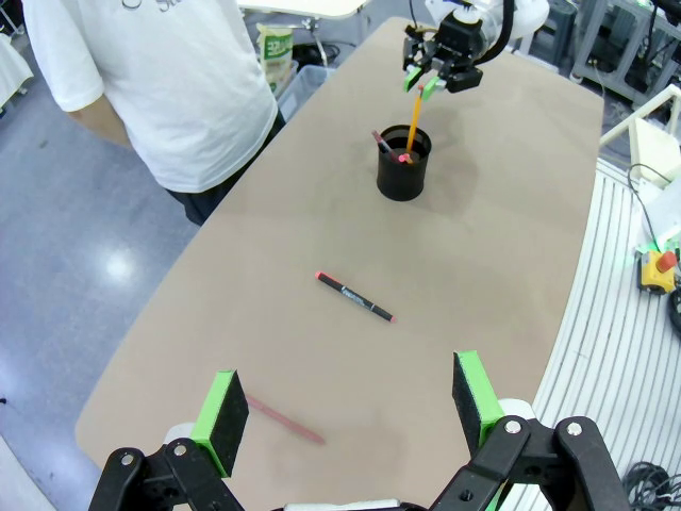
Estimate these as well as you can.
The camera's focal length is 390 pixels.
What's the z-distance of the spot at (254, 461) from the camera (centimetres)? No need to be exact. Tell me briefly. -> The camera sees the spot at (254, 461) at a depth of 48 centimetres.
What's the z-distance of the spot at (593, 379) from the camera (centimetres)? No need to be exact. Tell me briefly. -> The camera sees the spot at (593, 379) at a depth of 62 centimetres.
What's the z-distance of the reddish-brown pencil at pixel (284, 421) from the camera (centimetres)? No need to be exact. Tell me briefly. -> The camera sees the reddish-brown pencil at pixel (284, 421) at a depth of 50 centimetres.
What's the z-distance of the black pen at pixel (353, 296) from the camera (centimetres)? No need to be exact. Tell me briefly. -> The camera sees the black pen at pixel (353, 296) at a depth of 57 centimetres.
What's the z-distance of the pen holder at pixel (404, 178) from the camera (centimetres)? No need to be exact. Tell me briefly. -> The camera sees the pen holder at pixel (404, 178) at a depth of 59 centimetres.
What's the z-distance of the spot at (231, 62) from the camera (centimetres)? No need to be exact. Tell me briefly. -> The camera sees the spot at (231, 62) at a depth of 67 centimetres.
